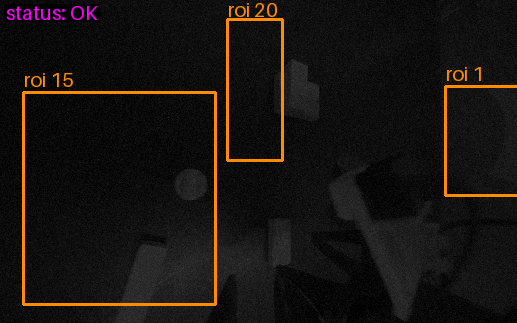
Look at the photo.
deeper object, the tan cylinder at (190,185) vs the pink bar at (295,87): the pink bar
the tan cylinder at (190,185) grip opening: 1.3 inches
